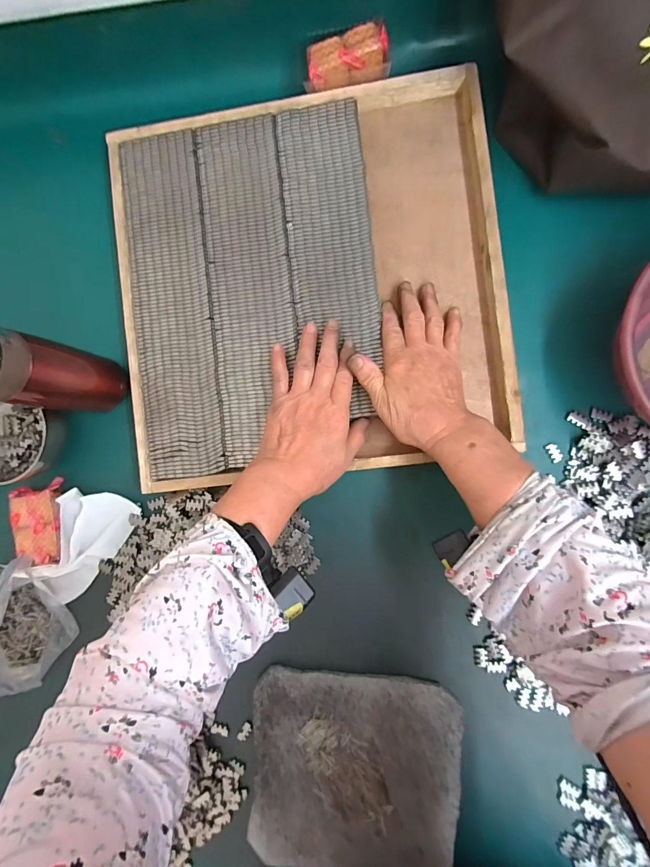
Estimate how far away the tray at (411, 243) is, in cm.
40.8
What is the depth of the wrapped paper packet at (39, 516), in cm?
43.3
